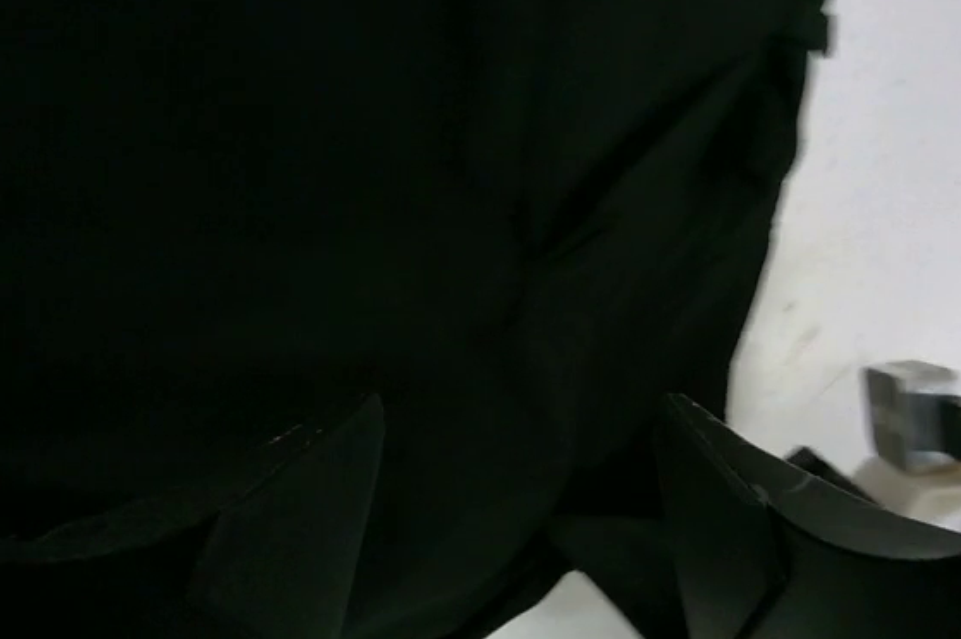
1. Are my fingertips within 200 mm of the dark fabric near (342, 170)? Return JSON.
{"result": true}
